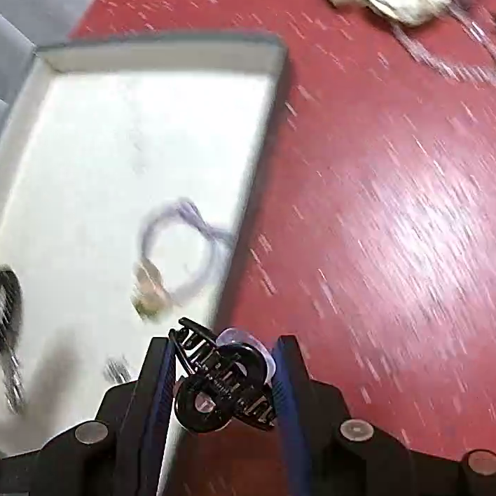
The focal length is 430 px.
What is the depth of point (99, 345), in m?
0.250
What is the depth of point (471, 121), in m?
0.209
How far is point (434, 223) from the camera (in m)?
0.205
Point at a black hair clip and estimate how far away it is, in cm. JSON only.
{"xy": [225, 385], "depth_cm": 11.0}
